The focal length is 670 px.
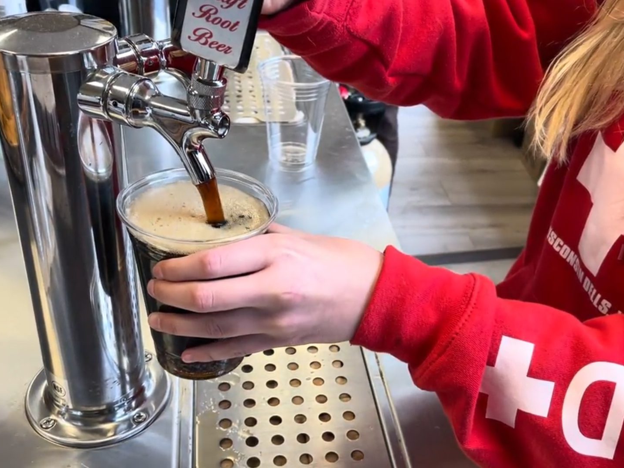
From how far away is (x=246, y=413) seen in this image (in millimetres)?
529

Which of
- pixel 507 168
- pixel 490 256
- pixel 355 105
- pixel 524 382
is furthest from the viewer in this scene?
pixel 507 168

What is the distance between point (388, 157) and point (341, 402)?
0.99 m

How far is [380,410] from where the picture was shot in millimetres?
538

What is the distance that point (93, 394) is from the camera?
19.0 inches

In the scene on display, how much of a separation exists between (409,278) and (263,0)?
0.20m

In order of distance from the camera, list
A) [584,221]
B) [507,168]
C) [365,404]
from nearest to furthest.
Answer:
1. [365,404]
2. [584,221]
3. [507,168]

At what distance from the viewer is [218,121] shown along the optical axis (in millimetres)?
340

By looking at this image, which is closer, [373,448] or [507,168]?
[373,448]

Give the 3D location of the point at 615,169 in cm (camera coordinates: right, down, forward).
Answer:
(28, -6, 61)

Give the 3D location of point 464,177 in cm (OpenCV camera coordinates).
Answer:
(55, -20, 241)

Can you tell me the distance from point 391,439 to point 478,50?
1.37 ft

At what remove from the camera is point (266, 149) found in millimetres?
877

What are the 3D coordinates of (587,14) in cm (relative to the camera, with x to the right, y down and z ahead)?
(29, -23, 71)

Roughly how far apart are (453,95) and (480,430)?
39cm

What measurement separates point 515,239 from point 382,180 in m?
0.86

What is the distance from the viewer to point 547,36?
0.73 metres

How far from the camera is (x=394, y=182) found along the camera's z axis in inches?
92.5

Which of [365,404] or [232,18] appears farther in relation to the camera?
[365,404]

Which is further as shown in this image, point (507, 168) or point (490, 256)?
point (507, 168)

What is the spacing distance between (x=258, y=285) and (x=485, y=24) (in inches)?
17.9

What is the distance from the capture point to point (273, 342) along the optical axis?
1.37ft

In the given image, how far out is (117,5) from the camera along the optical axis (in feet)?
3.10
